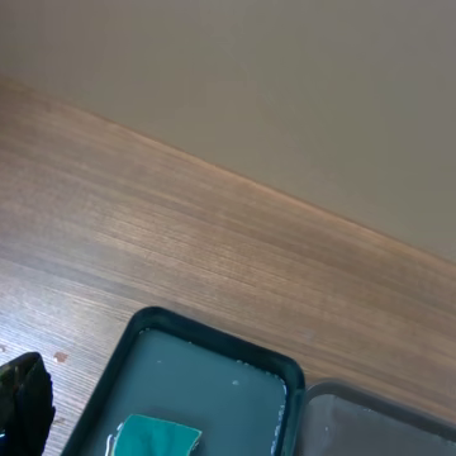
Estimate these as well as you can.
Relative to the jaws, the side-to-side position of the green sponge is 0.09 m left.
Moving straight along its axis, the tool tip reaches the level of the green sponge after 0.17 m.
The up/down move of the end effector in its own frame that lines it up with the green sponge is 0.24 m down.
